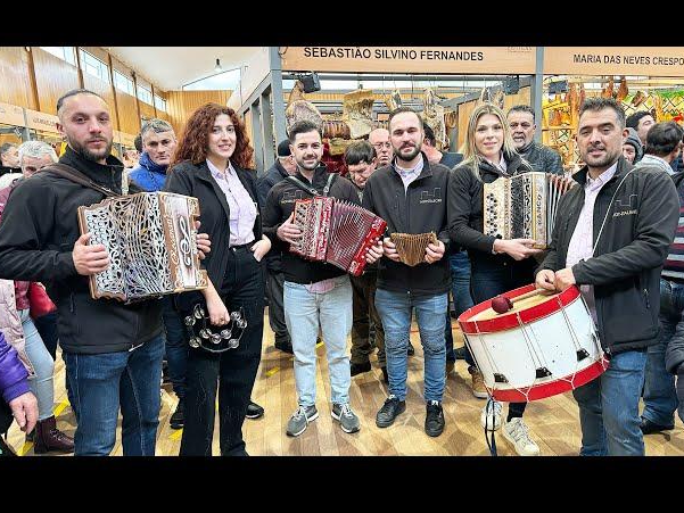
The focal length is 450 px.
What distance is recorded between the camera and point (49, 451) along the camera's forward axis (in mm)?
2891

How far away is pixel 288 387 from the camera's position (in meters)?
3.69

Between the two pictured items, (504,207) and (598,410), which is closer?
(598,410)

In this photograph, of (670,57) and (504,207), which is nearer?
(504,207)

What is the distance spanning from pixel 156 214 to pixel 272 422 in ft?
6.55

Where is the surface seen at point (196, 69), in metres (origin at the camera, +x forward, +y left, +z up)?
(18.62, 5.95, 7.64)

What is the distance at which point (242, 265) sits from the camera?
2243 mm

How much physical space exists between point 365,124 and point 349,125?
0.16m

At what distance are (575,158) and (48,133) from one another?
8388 mm

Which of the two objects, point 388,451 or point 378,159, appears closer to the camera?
point 388,451

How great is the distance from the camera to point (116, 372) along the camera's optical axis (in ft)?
5.81

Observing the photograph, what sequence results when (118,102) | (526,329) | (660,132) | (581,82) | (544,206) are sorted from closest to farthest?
1. (526,329)
2. (544,206)
3. (660,132)
4. (581,82)
5. (118,102)

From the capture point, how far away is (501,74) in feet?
13.8

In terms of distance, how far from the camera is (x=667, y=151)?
3179 millimetres

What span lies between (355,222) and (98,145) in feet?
4.41

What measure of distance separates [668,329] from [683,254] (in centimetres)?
45

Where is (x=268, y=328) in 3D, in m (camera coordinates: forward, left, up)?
(5.21, 0.84, -0.82)

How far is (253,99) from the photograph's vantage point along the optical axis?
5148 millimetres

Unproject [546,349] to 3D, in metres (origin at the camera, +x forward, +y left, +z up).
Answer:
(1.79, -0.81, -0.37)

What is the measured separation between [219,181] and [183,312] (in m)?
0.64

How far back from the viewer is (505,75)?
4.39 metres

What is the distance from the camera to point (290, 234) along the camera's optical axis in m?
2.63

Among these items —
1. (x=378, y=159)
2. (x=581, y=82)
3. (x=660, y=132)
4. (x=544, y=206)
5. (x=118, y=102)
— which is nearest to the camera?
(x=544, y=206)
